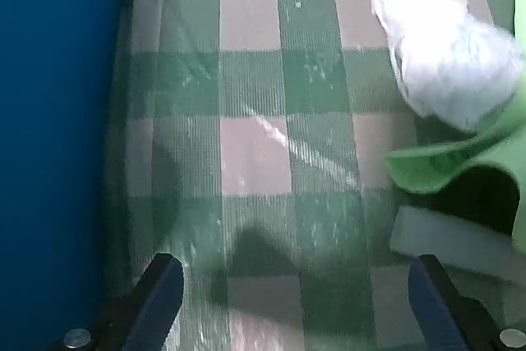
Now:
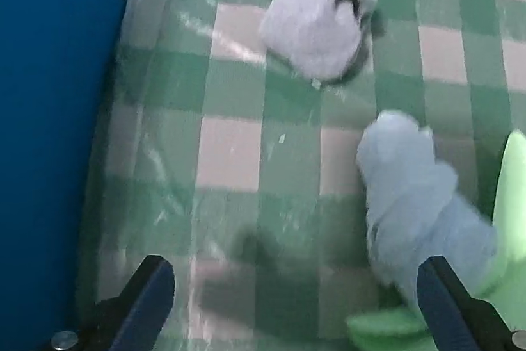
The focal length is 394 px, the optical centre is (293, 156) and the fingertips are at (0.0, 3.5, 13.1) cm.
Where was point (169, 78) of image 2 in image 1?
out of view
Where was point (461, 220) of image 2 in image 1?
[478, 29]
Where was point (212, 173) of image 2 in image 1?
[234, 40]
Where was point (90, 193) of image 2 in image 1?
[117, 77]
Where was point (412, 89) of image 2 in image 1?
out of view
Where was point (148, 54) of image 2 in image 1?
out of view
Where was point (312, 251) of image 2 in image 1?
[342, 98]
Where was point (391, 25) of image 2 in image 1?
out of view
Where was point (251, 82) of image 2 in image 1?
out of view
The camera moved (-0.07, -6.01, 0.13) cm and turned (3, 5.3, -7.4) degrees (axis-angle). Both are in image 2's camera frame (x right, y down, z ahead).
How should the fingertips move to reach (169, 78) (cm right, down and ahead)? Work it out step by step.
In image 1: out of view, so can't triangulate
Estimated depth ≈ 19.1 cm
Right of the camera ≈ -6.3 cm
Down from the camera ≈ -4.0 cm
From the fingertips = (right, down, depth) − fingertips = (-6.3, -4.0, 19.1) − (0.0, 3.5, 13.1) = (-6.3, -7.5, 6.0) cm
If I closed now, would that point be between the fingertips? no
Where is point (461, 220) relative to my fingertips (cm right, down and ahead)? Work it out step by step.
In image 1: (478, 29)
Lens distortion: too large to triangulate
Estimated depth ≈ 14.6 cm
Right of the camera ≈ 6.7 cm
Down from the camera ≈ 2.6 cm
From the fingertips = (right, down, depth) − fingertips = (6.7, 2.6, 14.6) − (0.0, 3.5, 13.1) = (6.7, -0.9, 1.5) cm
If I closed now, would that point be between the fingertips? no
